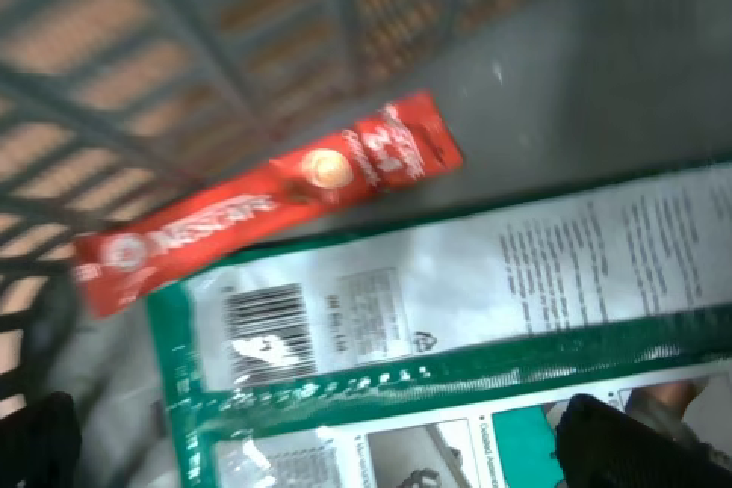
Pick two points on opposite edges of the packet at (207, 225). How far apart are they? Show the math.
True size ~ 15.8 cm
Endpoints: (79, 280), (444, 126)
Size in the image = sqrt((444 - 79)**2 + (280 - 126)**2) = 396 px
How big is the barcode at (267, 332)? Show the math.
True size ~ 3.7 cm
Endpoints: (260, 289), (276, 379)
Size in the image = sqrt((276 - 260)**2 + (379 - 289)**2) = 91 px
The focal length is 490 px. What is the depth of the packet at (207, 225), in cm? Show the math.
Depth = focal length * true size / size in the image = 490 * 15.8 / 396 = 19.6 cm
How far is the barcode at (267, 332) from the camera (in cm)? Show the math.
Depth = focal length * true size / size in the image = 490 * 3.7 / 91 = 19.9 cm
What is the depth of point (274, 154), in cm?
19.7
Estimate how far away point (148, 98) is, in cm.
12.8
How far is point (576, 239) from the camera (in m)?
0.19
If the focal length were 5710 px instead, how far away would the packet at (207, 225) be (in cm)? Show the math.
Depth = focal length * true size / size in the image = 5710 * 15.8 / 396 = 227.8 cm
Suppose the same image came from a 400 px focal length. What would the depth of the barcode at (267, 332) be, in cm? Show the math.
Depth = focal length * true size / size in the image = 400 * 3.7 / 91 = 16.3 cm
